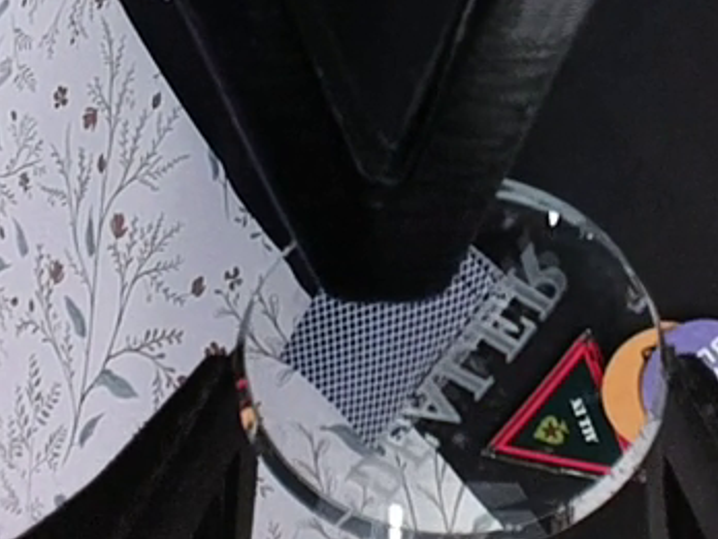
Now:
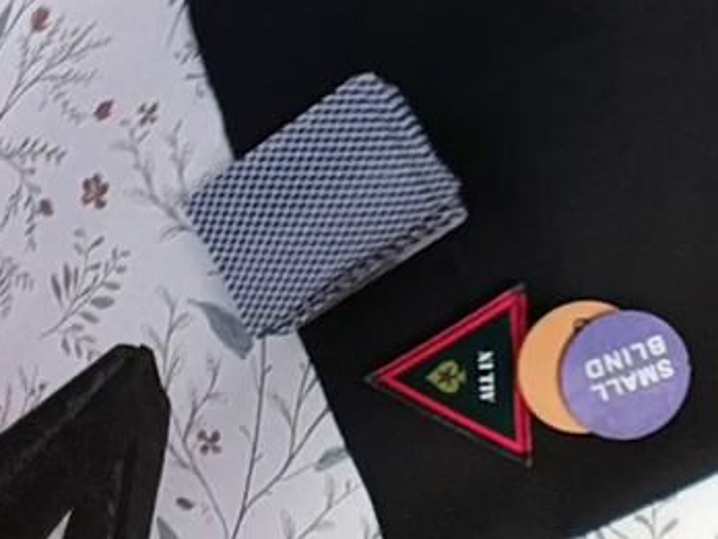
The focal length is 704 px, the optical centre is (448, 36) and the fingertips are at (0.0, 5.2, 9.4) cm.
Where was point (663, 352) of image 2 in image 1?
out of view
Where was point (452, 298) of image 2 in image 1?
[537, 358]
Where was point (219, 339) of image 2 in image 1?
[356, 453]
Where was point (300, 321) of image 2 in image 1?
[412, 418]
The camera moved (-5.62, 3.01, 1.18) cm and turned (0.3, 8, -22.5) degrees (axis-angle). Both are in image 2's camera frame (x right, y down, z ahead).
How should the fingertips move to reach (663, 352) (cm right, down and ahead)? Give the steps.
Match in image 1: out of view, so can't triangulate
Estimated depth ≈ 22.4 cm
Right of the camera ≈ 7.6 cm
Down from the camera ≈ 11.1 cm
From the fingertips = (right, down, depth) − fingertips = (7.6, 11.1, 22.4) − (0.0, 5.2, 9.4) = (7.6, 5.9, 13.0) cm
Between the fingers? no
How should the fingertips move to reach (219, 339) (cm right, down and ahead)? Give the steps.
Match in image 1: (356, 453)
Lens distortion: too large to triangulate
Estimated depth ≈ 26.0 cm
Right of the camera ≈ -9.4 cm
Down from the camera ≈ 12.4 cm
From the fingertips = (right, down, depth) − fingertips = (-9.4, 12.4, 26.0) − (0.0, 5.2, 9.4) = (-9.4, 7.2, 16.6) cm
Between the fingers? no
